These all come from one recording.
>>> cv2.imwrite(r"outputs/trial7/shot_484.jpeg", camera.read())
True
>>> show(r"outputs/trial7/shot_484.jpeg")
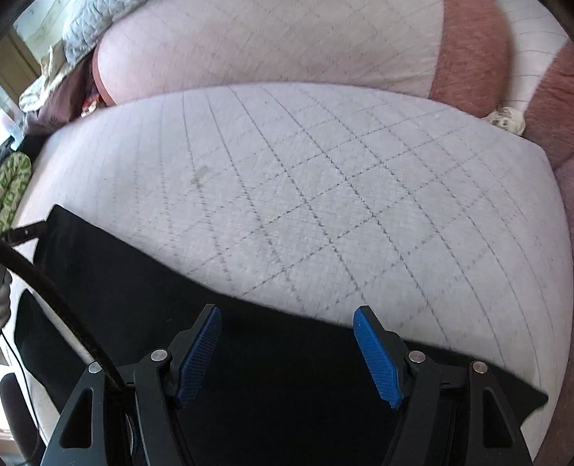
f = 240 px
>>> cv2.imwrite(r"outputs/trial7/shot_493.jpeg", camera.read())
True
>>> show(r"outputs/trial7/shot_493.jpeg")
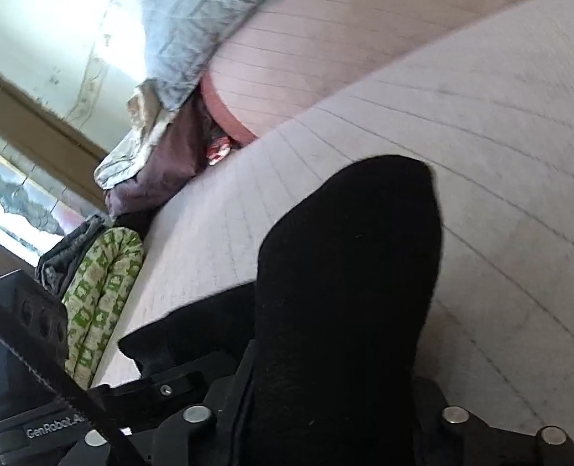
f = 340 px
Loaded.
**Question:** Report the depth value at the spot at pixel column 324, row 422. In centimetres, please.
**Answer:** around 7.5 centimeters

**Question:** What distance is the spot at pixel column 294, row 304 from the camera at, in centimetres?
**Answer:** around 9.9 centimeters

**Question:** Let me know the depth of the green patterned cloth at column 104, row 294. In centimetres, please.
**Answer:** around 70.2 centimeters

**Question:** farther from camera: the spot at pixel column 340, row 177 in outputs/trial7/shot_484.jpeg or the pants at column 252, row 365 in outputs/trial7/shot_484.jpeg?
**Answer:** the spot at pixel column 340, row 177 in outputs/trial7/shot_484.jpeg

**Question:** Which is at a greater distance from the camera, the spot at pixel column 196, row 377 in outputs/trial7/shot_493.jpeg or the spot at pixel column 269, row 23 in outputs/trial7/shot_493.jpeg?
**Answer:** the spot at pixel column 269, row 23 in outputs/trial7/shot_493.jpeg

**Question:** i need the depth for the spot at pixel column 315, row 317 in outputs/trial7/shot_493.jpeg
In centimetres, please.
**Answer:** around 9.5 centimeters

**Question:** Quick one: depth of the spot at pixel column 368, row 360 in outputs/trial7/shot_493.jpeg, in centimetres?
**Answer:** around 8.6 centimeters

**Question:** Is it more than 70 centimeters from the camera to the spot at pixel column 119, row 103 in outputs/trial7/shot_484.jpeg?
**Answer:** nope

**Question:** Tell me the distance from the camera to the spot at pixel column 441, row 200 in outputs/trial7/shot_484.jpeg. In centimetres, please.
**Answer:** around 14.5 centimeters

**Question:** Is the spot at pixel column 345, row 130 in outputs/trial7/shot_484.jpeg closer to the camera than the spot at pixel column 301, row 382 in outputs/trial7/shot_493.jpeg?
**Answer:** nope

